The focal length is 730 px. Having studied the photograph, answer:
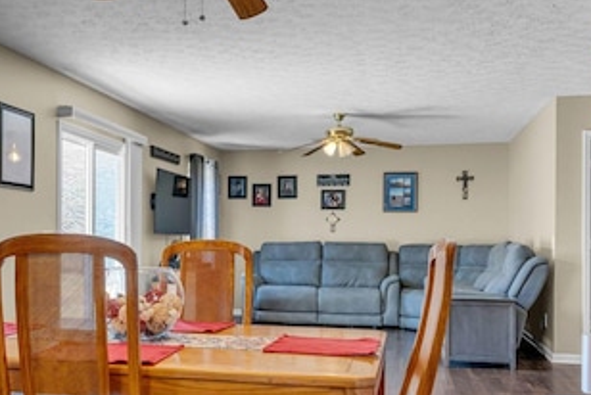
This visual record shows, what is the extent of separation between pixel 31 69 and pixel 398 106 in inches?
136

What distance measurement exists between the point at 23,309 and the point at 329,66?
408cm

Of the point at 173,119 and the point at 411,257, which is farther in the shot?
the point at 411,257

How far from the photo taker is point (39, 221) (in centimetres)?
506

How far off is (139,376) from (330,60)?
3.88m

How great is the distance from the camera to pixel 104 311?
5.41ft

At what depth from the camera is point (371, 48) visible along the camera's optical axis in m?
4.99

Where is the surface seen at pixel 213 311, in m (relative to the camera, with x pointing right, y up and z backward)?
(-0.33, -0.47, -2.95)

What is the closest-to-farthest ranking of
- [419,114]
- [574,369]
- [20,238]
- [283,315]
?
[20,238], [574,369], [419,114], [283,315]

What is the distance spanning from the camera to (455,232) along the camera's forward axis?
9842mm

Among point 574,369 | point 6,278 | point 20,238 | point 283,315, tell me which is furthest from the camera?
point 283,315

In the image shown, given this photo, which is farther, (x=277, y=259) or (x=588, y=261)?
(x=277, y=259)

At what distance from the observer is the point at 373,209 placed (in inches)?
395

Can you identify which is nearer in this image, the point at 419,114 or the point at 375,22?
the point at 375,22

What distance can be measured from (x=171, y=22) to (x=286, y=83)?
5.91 ft

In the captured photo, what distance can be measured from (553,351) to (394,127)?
2951 millimetres

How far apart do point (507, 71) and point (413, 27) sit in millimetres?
1440

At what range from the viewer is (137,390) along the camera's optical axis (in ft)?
5.52

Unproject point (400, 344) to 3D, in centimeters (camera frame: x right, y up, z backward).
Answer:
(103, -147, -749)

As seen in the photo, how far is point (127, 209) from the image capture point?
6.84m

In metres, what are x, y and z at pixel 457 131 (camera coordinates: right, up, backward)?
(1.78, 0.73, -8.66)

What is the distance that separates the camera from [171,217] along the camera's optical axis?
307 inches

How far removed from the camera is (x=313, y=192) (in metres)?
10.2
